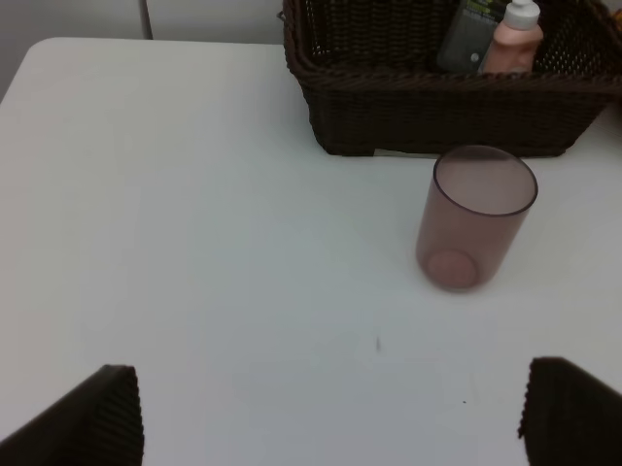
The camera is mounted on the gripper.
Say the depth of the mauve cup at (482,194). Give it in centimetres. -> 42.5 cm
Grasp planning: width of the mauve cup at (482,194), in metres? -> 0.062 m
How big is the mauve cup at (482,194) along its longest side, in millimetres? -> 104 mm
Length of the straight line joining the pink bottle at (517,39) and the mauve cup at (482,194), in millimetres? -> 157 mm
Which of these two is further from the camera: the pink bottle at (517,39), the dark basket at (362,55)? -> The dark basket
